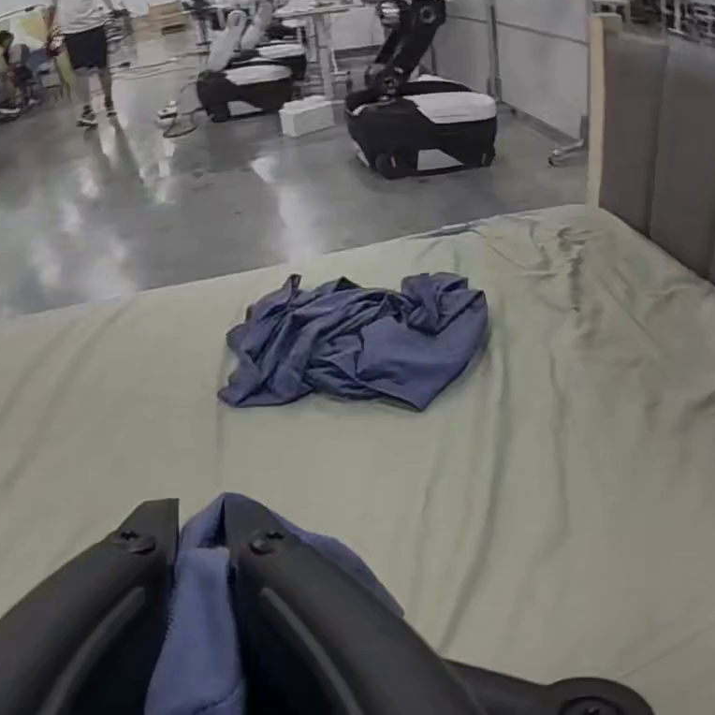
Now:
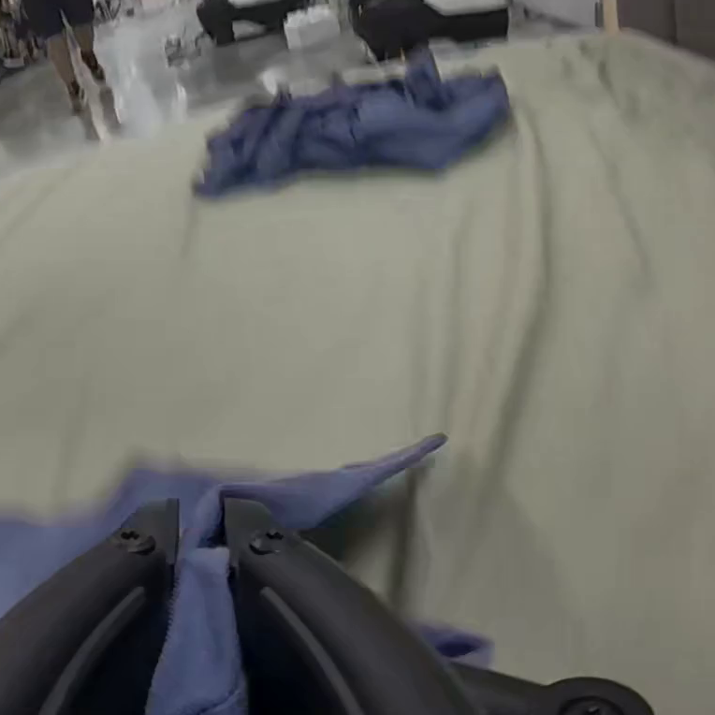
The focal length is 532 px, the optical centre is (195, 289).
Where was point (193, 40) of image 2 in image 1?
[189, 113]
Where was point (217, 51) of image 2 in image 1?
[212, 127]
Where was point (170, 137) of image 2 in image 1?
[193, 311]
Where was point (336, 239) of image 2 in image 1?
[338, 476]
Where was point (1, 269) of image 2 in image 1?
[55, 450]
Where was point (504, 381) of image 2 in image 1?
[442, 617]
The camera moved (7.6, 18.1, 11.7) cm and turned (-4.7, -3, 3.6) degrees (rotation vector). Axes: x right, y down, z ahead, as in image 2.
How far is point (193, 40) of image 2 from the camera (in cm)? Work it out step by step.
Match in image 1: (189, 113)
Lens distortion: too large to triangulate
Depth by eye: about 388.8 cm
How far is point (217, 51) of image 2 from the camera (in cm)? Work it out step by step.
Match in image 1: (212, 127)
Lens distortion: too large to triangulate
Depth by eye: about 355.5 cm
